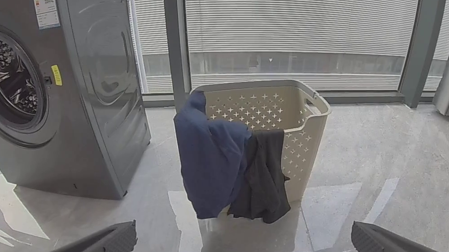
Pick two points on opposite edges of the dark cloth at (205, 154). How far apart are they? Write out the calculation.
True span: about 14.9 cm
Edge pixels: (180, 158), (244, 149)
Apparent span = sqrt((244 - 180)^2 + (158 - 149)^2) = 65 px
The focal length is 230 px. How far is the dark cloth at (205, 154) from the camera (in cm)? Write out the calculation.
Depth = focal length * true span / apparent span = 230 * 14.9 / 65 = 52.7 cm
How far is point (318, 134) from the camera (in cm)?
61.2
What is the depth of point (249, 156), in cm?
55.1
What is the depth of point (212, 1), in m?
1.162
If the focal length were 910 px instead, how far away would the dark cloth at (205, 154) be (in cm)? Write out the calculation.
Depth = focal length * true span / apparent span = 910 * 14.9 / 65 = 208.6 cm
